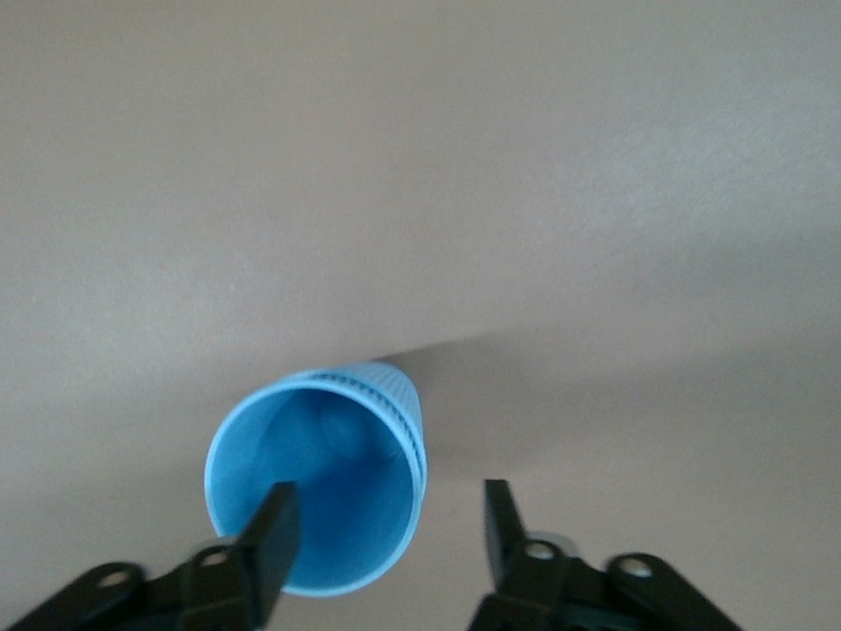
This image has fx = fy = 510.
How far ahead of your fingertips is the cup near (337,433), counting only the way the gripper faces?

0.124 m.

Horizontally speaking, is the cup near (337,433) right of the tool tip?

No.

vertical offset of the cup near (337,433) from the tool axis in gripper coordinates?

Down 0.020 m.

